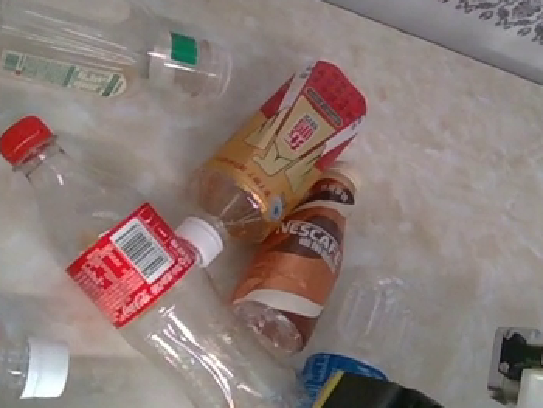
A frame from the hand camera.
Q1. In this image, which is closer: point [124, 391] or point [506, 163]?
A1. point [124, 391]

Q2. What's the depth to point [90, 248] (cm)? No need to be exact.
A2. 33

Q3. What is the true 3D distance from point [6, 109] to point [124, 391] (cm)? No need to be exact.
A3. 19

